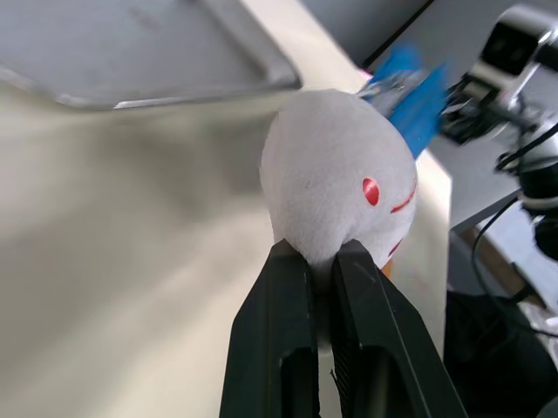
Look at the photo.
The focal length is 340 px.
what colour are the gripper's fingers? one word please black
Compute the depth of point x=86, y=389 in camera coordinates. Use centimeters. 11.3
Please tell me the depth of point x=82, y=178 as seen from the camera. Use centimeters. 15.7
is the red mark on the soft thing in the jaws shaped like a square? no, it's a rounded oval
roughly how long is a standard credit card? about 8.5 cm
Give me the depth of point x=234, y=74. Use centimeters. 32.8
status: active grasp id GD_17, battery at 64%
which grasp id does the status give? the grasp id is GD_17.
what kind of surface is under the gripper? it's a plain, pale cream tabletop.
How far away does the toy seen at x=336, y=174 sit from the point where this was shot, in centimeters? 8.1
